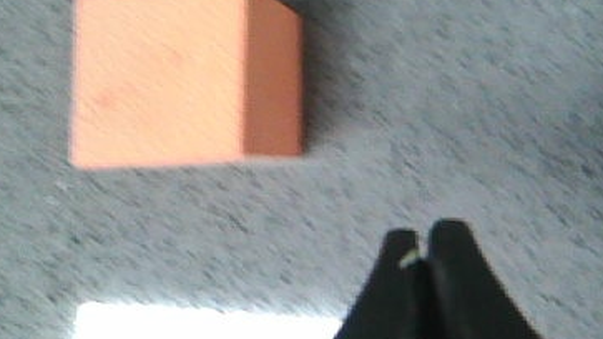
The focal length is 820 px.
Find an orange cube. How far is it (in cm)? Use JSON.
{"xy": [186, 68], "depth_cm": 26.9}
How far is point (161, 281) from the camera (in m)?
0.32
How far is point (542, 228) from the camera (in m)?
0.30
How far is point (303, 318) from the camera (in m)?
0.31
